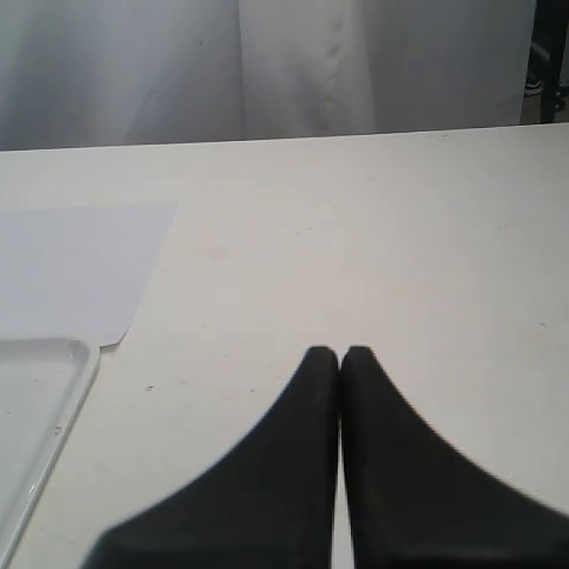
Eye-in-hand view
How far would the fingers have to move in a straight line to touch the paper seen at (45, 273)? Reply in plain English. About 0.423 m straight-line.
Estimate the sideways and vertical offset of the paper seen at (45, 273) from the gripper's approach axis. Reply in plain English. You'd move 0.227 m to the left and 0.101 m down.
